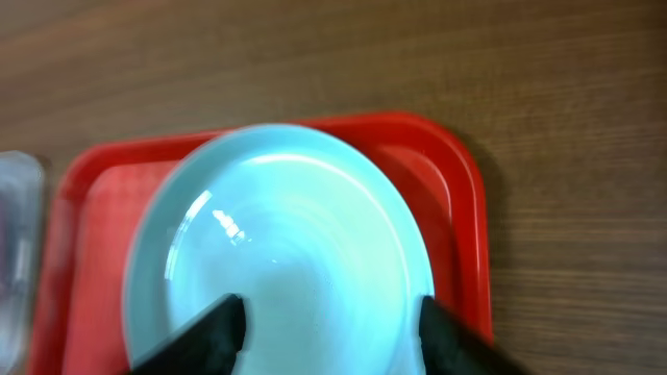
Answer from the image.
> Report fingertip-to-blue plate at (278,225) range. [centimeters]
11 centimetres
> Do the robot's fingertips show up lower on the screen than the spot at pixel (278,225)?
yes
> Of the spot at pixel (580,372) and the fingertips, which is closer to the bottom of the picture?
the spot at pixel (580,372)
